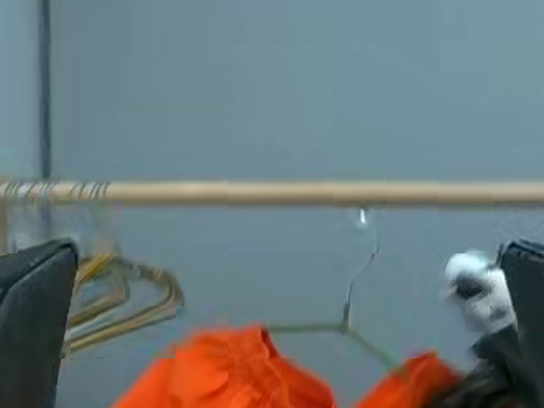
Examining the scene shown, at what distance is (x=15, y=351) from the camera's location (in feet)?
0.24

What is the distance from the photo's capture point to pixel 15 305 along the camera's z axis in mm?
75

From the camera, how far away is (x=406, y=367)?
39.3 centimetres

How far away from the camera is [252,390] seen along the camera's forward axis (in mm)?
392

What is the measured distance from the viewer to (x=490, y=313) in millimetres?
385

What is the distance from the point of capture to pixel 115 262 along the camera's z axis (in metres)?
0.73
